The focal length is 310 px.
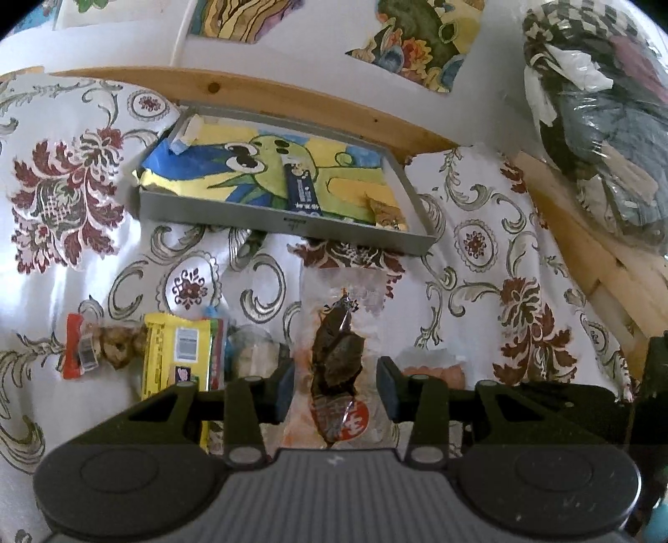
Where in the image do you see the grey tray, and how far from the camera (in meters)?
[267,217], 0.305 meters

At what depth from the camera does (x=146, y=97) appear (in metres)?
0.304

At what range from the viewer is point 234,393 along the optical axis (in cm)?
8.9

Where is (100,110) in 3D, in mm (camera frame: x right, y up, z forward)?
(-287, 219, 245)

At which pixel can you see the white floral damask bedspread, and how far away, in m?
[84,176], 0.227 m

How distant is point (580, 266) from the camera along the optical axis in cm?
44.0

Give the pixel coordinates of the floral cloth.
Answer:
[62, 188]

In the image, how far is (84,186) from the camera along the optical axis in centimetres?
22.6

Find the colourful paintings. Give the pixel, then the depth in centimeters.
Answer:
(422, 37), 43.8 centimeters

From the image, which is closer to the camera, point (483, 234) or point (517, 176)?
point (483, 234)

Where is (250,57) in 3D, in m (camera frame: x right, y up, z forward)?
(-0.152, 0.409, 0.414)

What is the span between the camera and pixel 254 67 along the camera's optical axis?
1.408 ft

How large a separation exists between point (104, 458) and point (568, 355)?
15.57 inches

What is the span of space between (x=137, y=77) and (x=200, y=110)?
13.3 cm

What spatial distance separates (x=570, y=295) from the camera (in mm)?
340

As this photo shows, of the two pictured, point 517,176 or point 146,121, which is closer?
point 146,121

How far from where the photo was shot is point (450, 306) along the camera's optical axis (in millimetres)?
375

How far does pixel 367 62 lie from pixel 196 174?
385 mm

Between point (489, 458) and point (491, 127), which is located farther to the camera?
point (491, 127)

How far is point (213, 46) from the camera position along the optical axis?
381 mm

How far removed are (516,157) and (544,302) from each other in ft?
1.575

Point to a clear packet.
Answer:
(338, 334)
